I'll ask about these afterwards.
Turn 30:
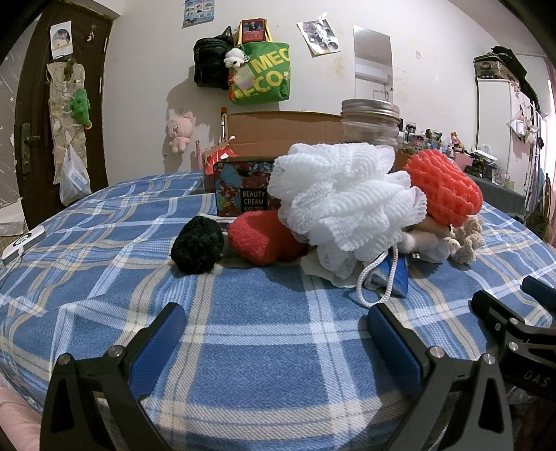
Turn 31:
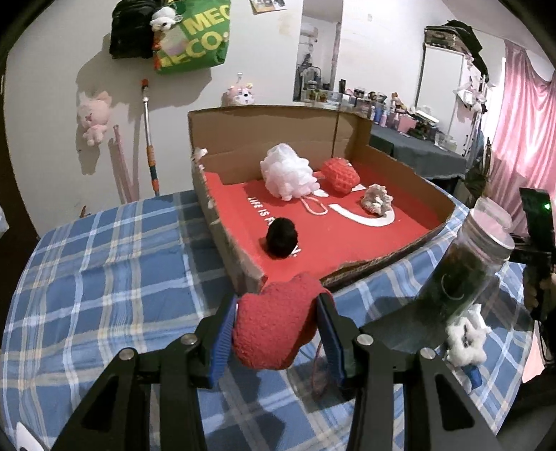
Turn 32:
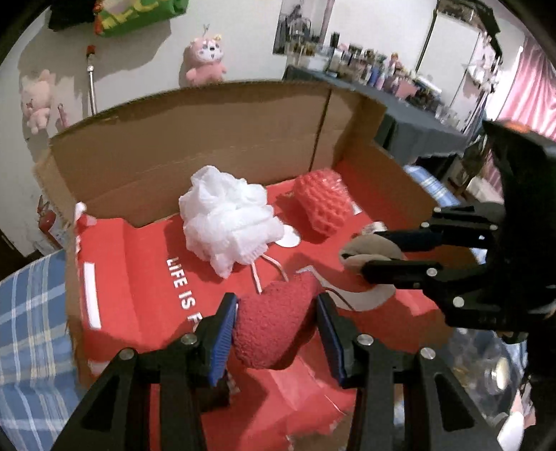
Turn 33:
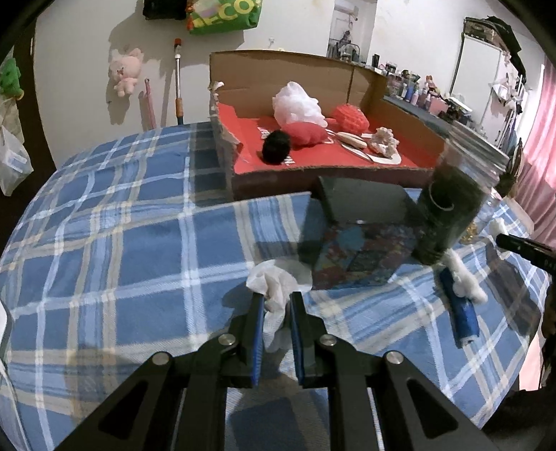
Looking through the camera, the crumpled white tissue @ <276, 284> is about 121 millimetres away.
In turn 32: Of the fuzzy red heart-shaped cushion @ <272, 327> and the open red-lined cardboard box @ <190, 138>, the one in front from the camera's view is the fuzzy red heart-shaped cushion.
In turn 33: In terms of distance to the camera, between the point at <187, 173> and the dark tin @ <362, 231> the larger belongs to the point at <187, 173>.
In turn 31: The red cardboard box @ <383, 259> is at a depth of 204 millimetres.
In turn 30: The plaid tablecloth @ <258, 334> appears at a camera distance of 96 millimetres.
